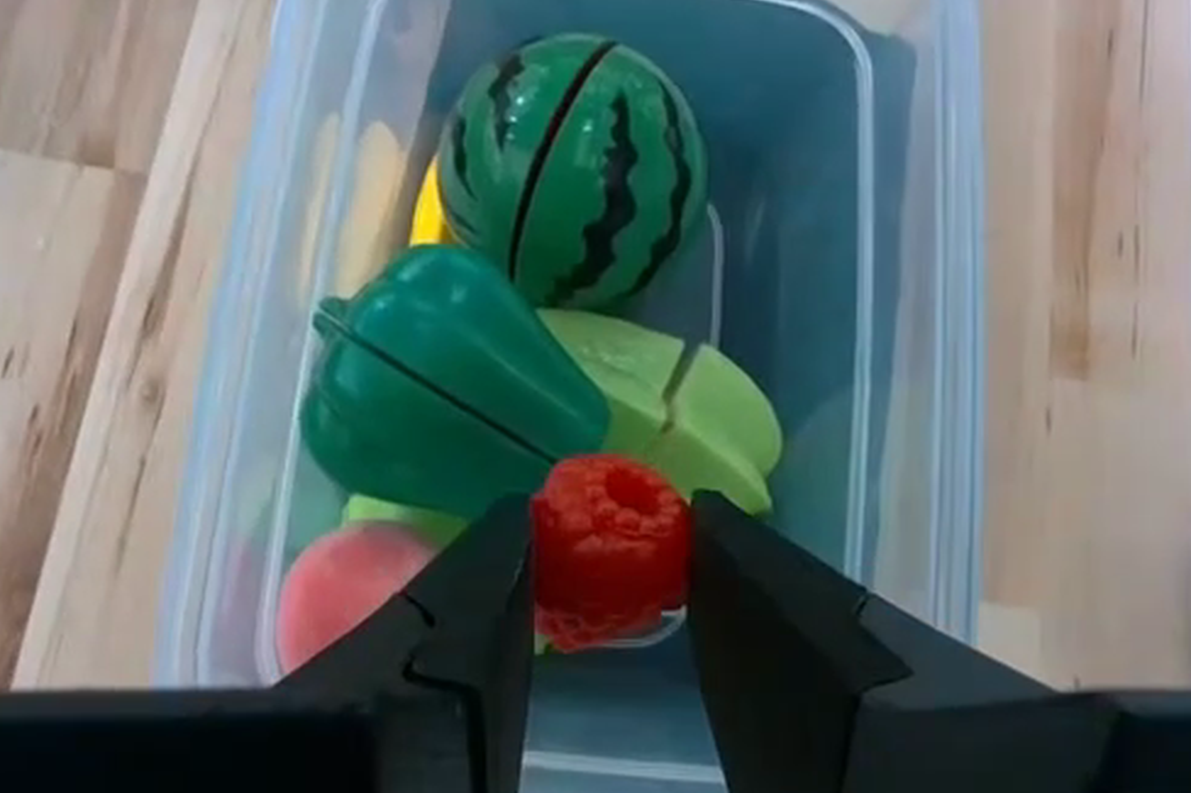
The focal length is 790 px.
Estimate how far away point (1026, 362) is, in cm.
23.5
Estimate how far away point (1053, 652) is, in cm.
21.9
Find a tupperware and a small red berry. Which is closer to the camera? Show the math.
Tupperware: pixel (911, 245), depth ≈ 14.5 cm
Small red berry: pixel (611, 545), depth ≈ 9.8 cm
Depths: 9.8 < 14.5
Answer: small red berry
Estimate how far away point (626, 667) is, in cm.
19.6
